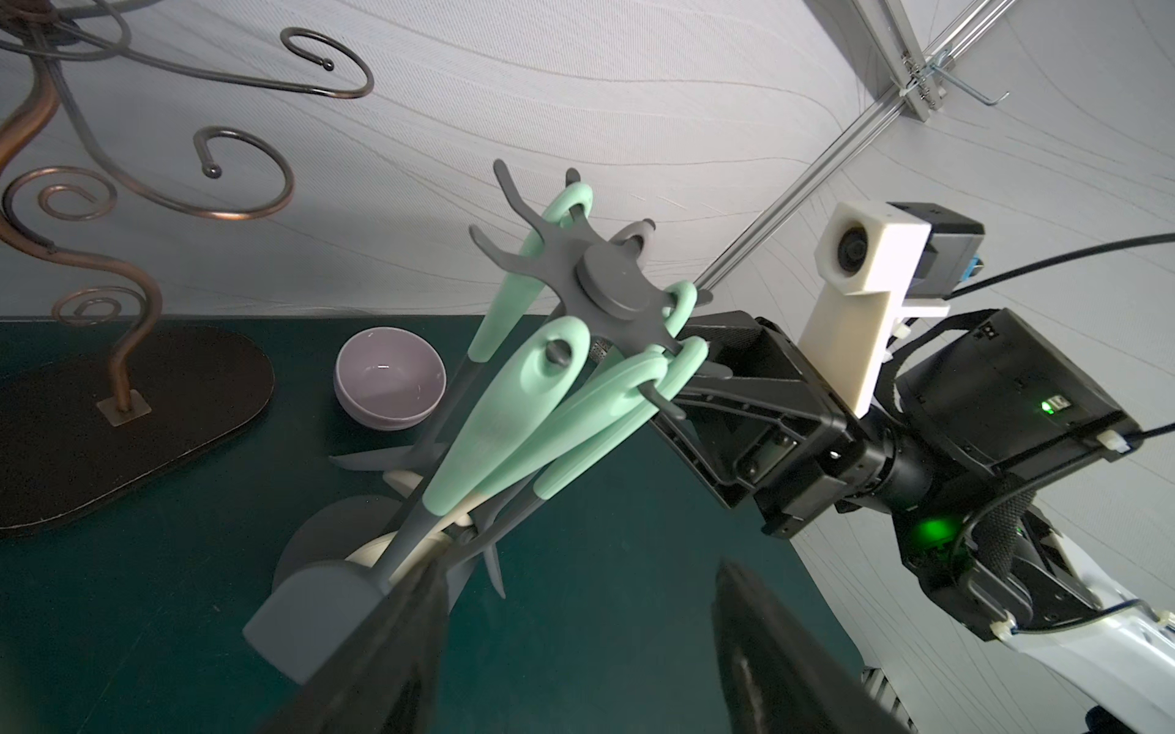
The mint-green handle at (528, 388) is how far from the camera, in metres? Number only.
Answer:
0.12
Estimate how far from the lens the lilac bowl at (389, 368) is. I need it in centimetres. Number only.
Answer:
49
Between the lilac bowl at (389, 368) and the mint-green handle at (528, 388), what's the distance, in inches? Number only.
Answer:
17
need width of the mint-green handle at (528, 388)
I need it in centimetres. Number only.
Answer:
2
